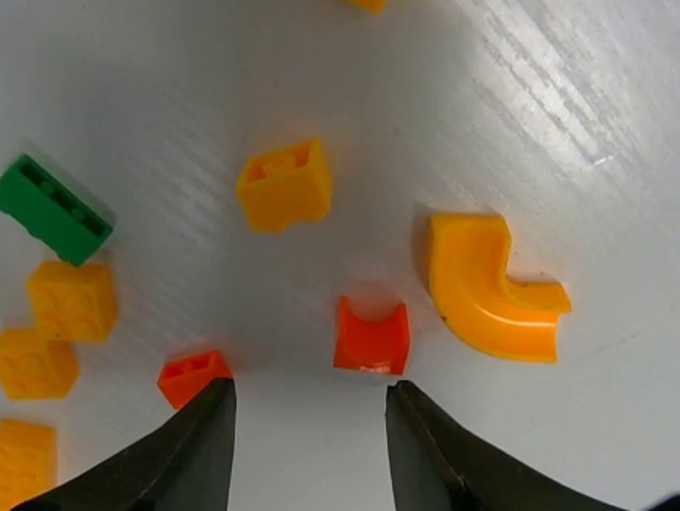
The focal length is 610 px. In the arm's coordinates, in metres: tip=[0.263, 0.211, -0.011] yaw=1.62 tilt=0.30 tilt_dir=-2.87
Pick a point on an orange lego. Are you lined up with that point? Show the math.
Orange lego: at (287, 184)
Going straight down, the gripper lands at: (311, 369)
Offset right in the picture ≈ -0.002 m
Offset up in the picture ≈ 0.055 m
Picture right, in the arm's axes = (cos(yaw), sin(yaw)) = (cos(1.62), sin(1.62)) = (-0.049, 0.999)
Picture up, in the arm's axes = (-sin(yaw), cos(yaw)) = (-0.999, -0.049)
Move = offset right × picture right + offset up × picture up = -0.002 × (-0.049, 0.999) + 0.055 × (-0.999, -0.049) = (-0.055, -0.005) m
New position = tip + move = (0.263, 0.211) + (-0.055, -0.005) = (0.208, 0.206) m
Distance to move = √((-0.055)² + (-0.005)²) = 0.055 m
Lined up (within 0.02 m)? 0.055 ≥ 0.02, so no
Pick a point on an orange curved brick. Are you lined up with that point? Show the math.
Orange curved brick: at (369, 346)
Going straight down, the gripper lands at: (311, 369)
Offset right in the picture ≈ 0.014 m
Offset up in the picture ≈ 0.016 m
Picture right, in the arm's axes = (cos(yaw), sin(yaw)) = (cos(1.62), sin(1.62)) = (-0.049, 0.999)
Picture up, in the arm's axes = (-sin(yaw), cos(yaw)) = (-0.999, -0.049)
Move = offset right × picture right + offset up × picture up = 0.014 × (-0.049, 0.999) + 0.016 × (-0.999, -0.049) = (-0.017, 0.013) m
New position = tip + move = (0.263, 0.211) + (-0.017, 0.013) = (0.246, 0.224) m
Distance to move = √((-0.017)² + 0.013²) = 0.021 m
Lined up (within 0.02 m)? 0.021 ≥ 0.02, so no
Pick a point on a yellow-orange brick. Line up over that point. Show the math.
Yellow-orange brick: at (21, 447)
Going straight down, the gripper lands at: (311, 369)
Offset right in the picture ≈ -0.081 m
Offset up in the picture ≈ -0.027 m
Picture right, in the arm's axes = (cos(yaw), sin(yaw)) = (cos(1.62), sin(1.62)) = (-0.049, 0.999)
Picture up, in the arm's axes = (-sin(yaw), cos(yaw)) = (-0.999, -0.049)
Move = offset right × picture right + offset up × picture up = -0.081 × (-0.049, 0.999) + (-0.027) × (-0.999, -0.049) = (0.031, -0.080) m
New position = tip + move = (0.263, 0.211) + (0.031, -0.080) = (0.294, 0.131) m
Distance to move = √(0.031² + (-0.080)²) = 0.086 m
Lined up before the move (within 0.02 m)? 0.086 ≥ 0.02, so no
